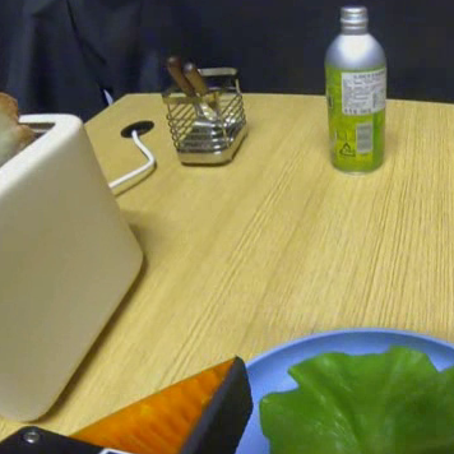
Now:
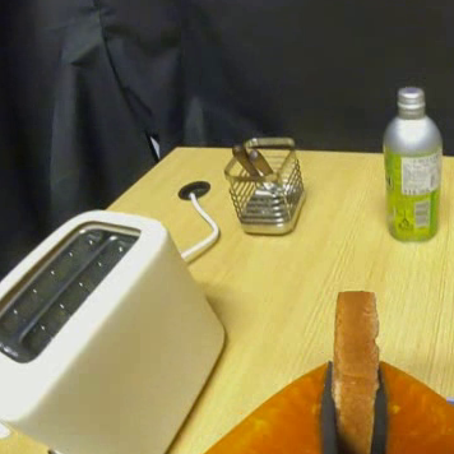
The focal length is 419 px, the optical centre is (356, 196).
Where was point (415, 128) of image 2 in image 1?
[357, 43]
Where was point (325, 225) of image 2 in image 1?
[265, 157]
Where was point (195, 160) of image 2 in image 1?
[144, 103]
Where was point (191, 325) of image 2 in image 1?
[104, 239]
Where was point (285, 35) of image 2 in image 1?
out of view
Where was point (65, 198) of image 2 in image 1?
hidden
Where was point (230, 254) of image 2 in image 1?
[162, 184]
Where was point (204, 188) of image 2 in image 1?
[148, 126]
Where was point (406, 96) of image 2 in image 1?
[348, 11]
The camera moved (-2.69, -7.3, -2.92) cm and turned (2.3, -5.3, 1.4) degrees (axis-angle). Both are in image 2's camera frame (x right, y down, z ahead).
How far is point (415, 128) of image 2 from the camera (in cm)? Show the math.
Same point in image 1: (357, 43)
Lens distortion: too large to triangulate
Depth by eye: about 42.2 cm
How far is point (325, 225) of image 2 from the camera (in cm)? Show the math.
Same point in image 1: (265, 157)
Lens distortion: too large to triangulate
Depth by eye: about 54.2 cm
